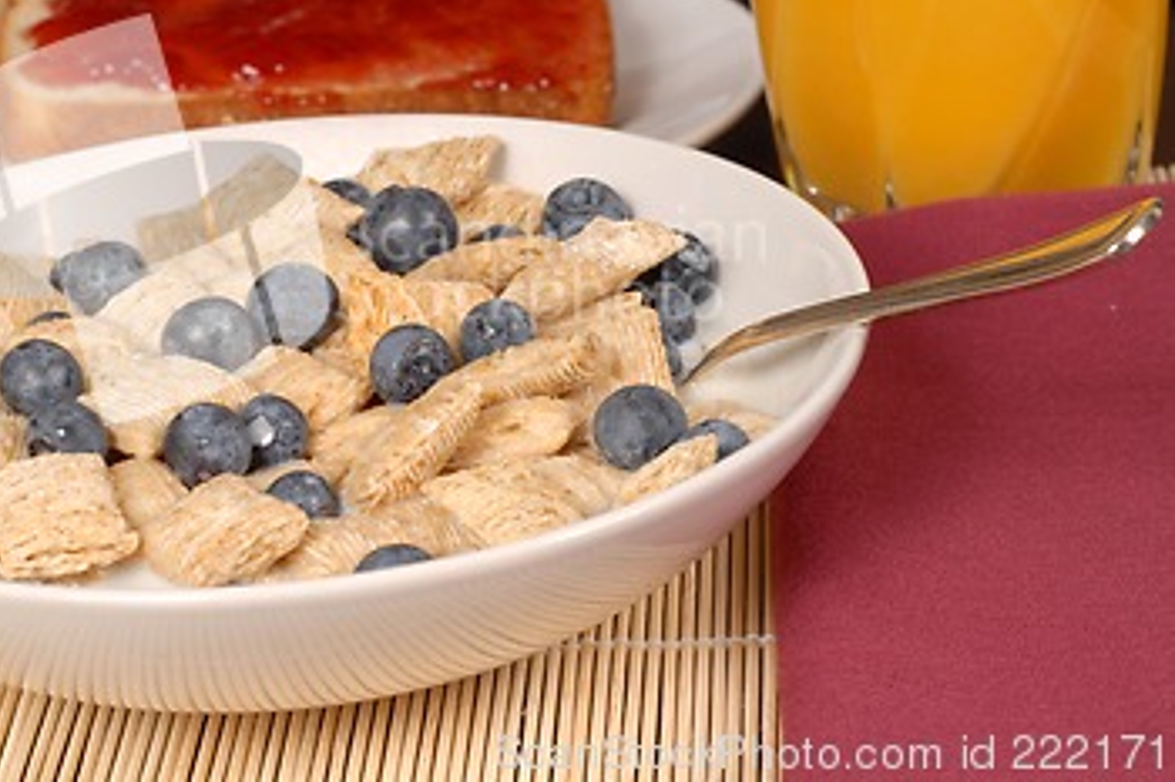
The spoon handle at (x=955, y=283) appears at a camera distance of 25.6 inches.
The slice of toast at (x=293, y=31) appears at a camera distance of 35.3 inches.
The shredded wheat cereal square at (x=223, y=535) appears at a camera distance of 23.7 inches.
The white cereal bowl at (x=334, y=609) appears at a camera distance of 22.9 inches.
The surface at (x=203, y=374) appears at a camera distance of 25.9 inches.
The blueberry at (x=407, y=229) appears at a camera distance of 27.8 inches.
